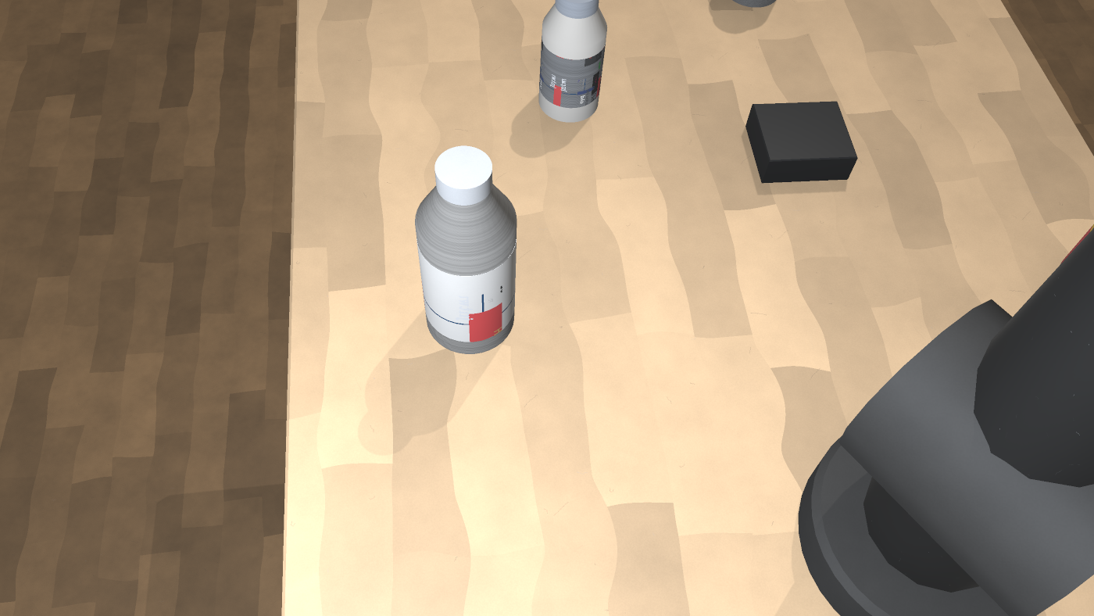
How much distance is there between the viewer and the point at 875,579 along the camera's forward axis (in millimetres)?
486

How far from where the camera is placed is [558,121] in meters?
0.705

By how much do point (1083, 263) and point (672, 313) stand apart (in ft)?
0.956

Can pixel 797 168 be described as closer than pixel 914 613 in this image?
No

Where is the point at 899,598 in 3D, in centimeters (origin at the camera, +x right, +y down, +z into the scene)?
(18.2, 15.0, 48.1)

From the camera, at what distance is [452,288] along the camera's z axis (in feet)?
1.741

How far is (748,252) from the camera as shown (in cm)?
64.4

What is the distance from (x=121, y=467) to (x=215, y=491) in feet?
0.459

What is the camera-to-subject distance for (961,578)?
1.533 feet

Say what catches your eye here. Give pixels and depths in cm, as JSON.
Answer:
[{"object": "box", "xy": [800, 141], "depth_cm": 67.0}]

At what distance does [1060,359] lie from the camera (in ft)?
1.168

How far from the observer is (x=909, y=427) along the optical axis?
41.4cm

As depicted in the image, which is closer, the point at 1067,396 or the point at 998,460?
the point at 1067,396

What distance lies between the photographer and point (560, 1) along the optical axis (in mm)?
629

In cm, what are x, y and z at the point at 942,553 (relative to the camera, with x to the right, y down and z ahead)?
(19.2, 11.9, 45.3)

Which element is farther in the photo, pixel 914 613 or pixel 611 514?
pixel 611 514

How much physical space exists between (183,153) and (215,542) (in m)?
0.716

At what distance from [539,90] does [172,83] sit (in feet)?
4.087
